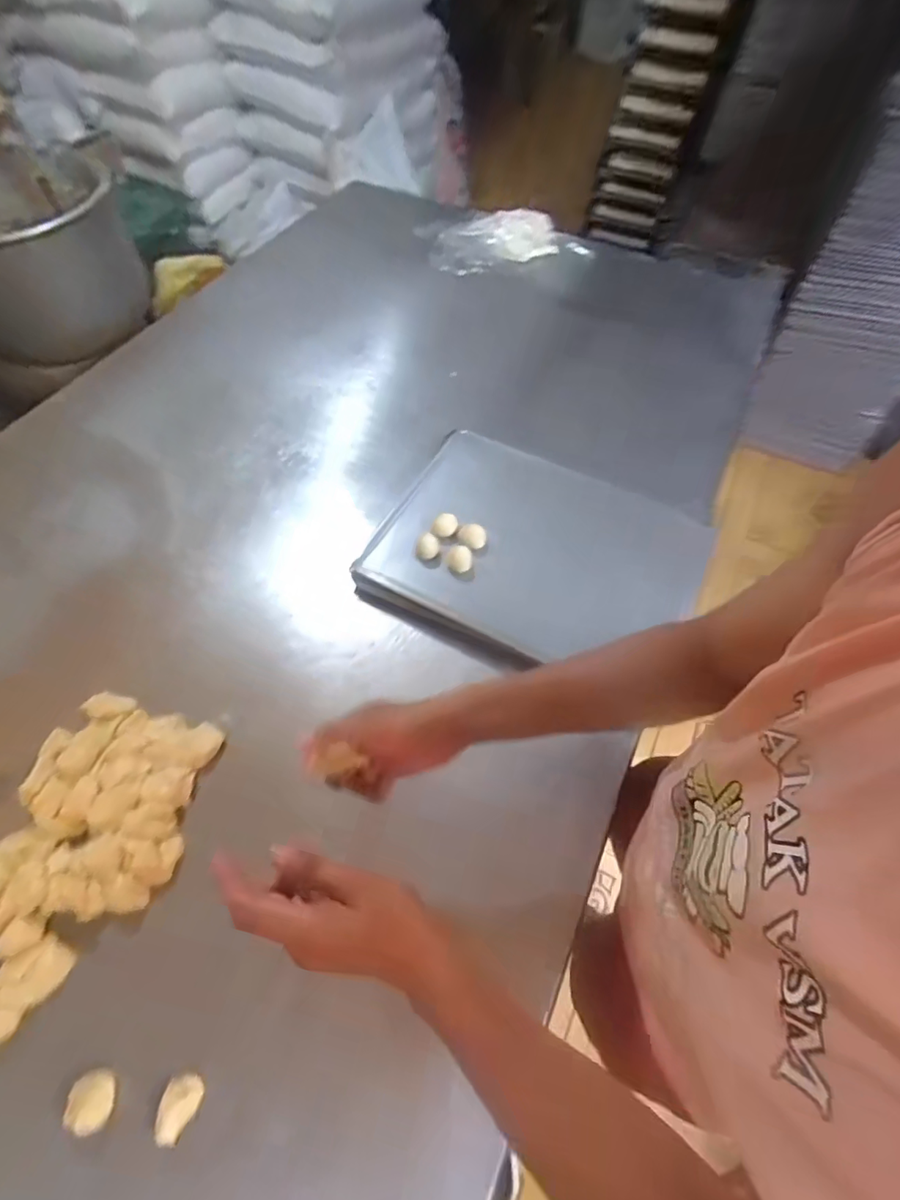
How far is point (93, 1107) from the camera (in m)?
0.443
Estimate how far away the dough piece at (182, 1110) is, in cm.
45.1
